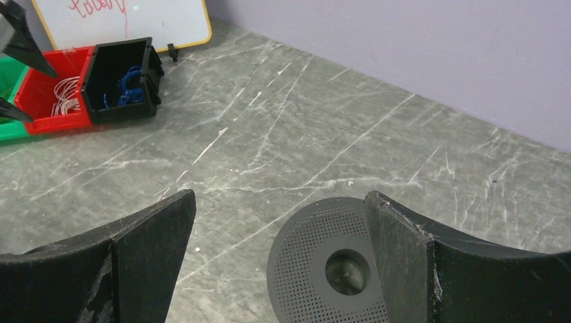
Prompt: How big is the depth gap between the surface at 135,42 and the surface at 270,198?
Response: 5 in

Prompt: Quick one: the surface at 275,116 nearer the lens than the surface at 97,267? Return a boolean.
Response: false

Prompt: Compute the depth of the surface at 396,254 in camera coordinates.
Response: 4 in

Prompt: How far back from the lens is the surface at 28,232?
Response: 19 in

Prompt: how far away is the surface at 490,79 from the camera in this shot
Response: 20 in

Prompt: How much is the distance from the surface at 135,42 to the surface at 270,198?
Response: 18 in

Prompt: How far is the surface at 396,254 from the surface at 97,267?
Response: 4 in

